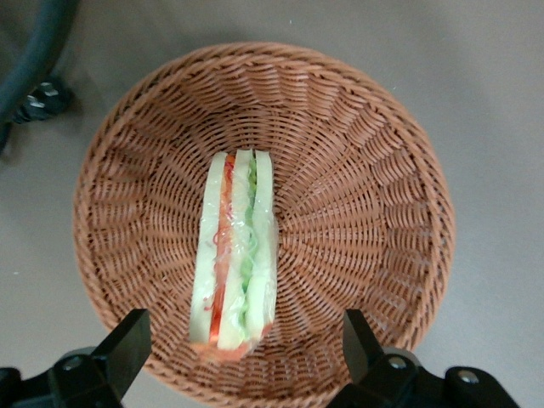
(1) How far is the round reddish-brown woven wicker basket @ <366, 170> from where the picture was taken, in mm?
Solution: 275 millimeters
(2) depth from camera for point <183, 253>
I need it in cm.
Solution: 30.1 centimeters
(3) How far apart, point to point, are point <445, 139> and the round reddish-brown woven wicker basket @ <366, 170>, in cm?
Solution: 7.2 centimeters
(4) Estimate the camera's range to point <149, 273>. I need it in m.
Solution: 0.309 meters
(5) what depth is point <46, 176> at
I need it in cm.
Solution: 31.7 centimeters
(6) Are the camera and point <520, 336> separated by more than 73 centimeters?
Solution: nope
